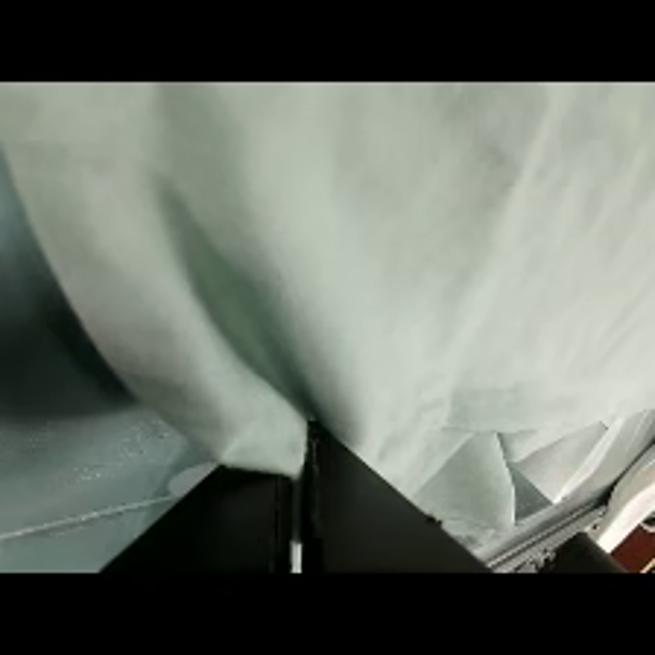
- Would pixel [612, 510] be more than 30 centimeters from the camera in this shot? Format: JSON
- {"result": true}
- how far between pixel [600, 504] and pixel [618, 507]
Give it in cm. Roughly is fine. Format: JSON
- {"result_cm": 2}
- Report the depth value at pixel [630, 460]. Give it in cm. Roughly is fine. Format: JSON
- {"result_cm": 72}
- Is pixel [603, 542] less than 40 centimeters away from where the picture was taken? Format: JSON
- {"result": false}
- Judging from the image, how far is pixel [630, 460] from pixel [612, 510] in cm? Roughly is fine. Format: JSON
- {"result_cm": 8}
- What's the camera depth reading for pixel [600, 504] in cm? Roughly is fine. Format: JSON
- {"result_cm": 77}
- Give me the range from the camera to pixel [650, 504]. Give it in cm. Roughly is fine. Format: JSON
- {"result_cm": 81}
